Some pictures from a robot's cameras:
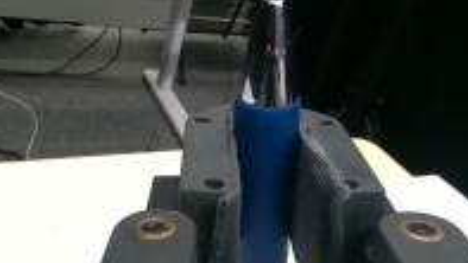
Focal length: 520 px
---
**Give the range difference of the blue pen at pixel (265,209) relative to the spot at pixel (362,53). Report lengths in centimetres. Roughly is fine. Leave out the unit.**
-127

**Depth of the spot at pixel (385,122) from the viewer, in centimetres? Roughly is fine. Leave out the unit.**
143

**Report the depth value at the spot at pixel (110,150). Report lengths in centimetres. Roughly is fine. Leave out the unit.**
149

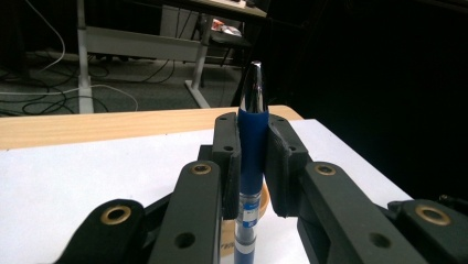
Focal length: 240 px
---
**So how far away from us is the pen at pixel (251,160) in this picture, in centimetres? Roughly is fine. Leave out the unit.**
11

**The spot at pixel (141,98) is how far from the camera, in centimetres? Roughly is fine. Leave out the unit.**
159

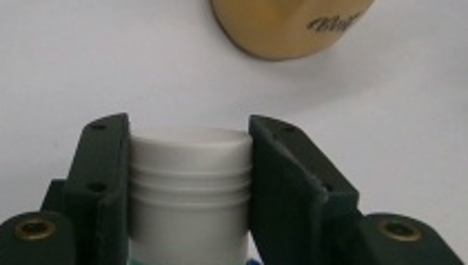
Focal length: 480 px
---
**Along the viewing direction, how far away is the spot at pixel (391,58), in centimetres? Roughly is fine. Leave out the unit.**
32

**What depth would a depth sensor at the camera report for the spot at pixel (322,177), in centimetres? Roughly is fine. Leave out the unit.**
8

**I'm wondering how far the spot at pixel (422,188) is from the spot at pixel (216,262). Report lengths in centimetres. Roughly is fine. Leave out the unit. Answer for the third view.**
20

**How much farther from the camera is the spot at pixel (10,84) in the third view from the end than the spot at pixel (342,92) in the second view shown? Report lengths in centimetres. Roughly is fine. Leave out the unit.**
42

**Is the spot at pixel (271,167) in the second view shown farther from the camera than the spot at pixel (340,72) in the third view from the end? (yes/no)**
no

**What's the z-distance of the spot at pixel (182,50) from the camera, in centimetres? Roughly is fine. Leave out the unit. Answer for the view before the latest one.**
166

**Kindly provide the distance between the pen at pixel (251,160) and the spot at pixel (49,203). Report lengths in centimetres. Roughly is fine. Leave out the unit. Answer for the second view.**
26

